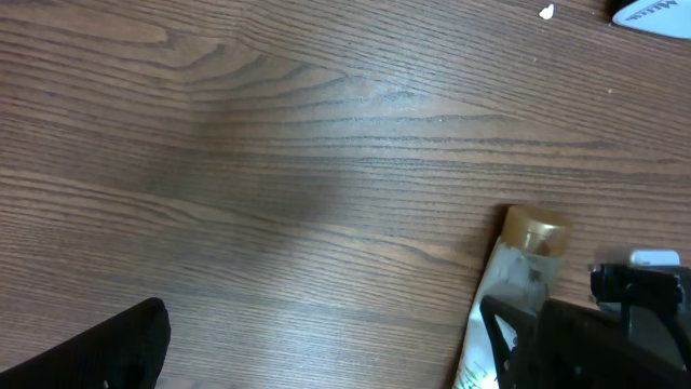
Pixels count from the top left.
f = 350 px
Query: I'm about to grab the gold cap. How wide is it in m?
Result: 0.050
